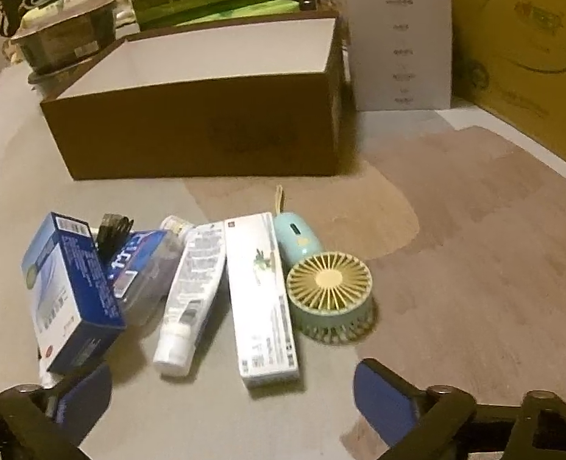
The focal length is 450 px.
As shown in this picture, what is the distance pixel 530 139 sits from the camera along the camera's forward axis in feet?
1.651

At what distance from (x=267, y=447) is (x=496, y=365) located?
0.555ft

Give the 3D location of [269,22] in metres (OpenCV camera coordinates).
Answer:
(-0.014, -0.300, 0.612)

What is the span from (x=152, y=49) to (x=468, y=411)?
2.326 feet

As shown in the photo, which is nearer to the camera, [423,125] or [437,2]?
[437,2]

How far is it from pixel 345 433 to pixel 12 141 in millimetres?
731

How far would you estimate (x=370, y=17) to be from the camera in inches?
19.93

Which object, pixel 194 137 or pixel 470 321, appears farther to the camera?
pixel 194 137

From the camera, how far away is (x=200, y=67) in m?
0.674

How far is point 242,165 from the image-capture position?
1.628 feet

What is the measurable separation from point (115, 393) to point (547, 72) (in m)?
0.542

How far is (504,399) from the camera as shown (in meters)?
0.267

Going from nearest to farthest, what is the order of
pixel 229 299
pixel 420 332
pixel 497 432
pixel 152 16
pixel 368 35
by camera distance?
pixel 497 432
pixel 420 332
pixel 229 299
pixel 368 35
pixel 152 16

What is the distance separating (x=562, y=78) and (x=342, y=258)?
0.337 metres

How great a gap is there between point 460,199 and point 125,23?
714mm

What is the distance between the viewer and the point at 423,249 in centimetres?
38.8

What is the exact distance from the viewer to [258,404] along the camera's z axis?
0.294 m

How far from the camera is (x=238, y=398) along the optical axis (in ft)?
0.980

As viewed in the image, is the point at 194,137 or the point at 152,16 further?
the point at 152,16

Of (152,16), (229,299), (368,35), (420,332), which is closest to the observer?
(420,332)

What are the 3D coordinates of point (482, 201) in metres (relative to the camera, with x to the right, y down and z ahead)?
(0.201, -0.030, 0.427)

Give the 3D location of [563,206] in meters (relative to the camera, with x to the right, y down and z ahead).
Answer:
(0.290, -0.027, 0.406)

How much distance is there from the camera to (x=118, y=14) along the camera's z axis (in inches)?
31.26
